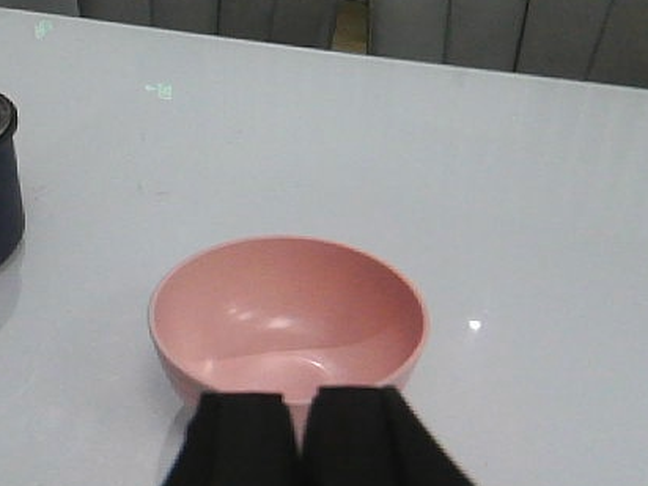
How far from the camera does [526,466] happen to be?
38.3cm

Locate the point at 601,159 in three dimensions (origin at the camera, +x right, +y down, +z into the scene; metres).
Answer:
(0.245, -0.074, 0.703)

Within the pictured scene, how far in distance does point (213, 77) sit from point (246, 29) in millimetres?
598

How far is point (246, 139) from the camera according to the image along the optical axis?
690mm

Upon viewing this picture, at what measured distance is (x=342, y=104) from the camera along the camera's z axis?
2.551 feet

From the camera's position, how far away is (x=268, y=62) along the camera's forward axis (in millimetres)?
878

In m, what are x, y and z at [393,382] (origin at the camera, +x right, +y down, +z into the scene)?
(0.031, 0.062, 0.347)

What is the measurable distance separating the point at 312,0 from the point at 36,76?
593 mm

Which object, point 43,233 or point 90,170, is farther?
point 90,170

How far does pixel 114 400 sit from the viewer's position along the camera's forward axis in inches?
15.59

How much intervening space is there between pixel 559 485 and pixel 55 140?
488mm

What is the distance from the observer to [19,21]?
37.28 inches

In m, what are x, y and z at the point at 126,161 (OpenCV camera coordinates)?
(-0.164, -0.068, 0.634)

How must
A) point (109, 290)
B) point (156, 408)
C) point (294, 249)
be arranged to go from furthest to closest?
point (109, 290) → point (294, 249) → point (156, 408)

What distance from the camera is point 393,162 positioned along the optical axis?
669mm

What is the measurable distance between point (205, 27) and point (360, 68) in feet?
2.044

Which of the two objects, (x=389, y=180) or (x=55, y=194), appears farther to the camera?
(x=389, y=180)

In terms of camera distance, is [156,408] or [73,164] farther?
[73,164]

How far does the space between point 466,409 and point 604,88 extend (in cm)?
57.5

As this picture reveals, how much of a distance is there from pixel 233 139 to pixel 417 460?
614mm

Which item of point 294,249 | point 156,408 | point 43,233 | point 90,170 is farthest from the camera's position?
point 90,170

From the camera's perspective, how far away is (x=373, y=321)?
42.3 cm

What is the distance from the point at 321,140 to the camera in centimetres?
69.8
